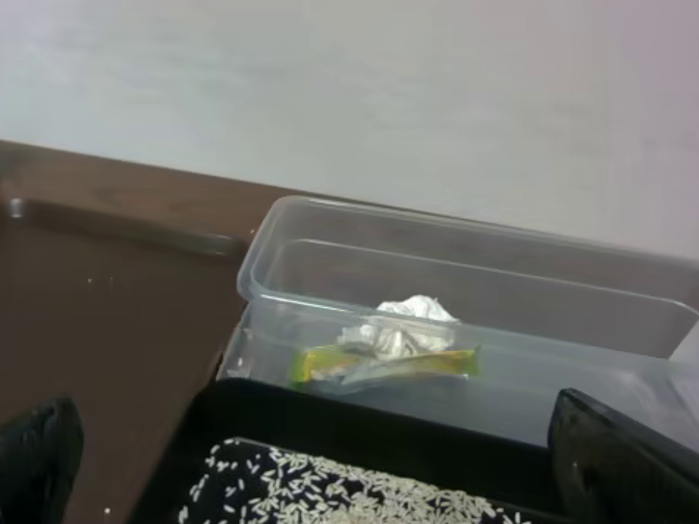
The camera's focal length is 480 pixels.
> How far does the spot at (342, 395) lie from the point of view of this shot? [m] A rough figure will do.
0.30 m
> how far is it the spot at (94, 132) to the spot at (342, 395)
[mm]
504 mm
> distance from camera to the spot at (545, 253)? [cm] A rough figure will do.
35 cm
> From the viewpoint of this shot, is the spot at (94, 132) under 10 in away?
no
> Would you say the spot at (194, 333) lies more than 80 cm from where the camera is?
no
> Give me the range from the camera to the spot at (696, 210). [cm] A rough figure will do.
56 cm
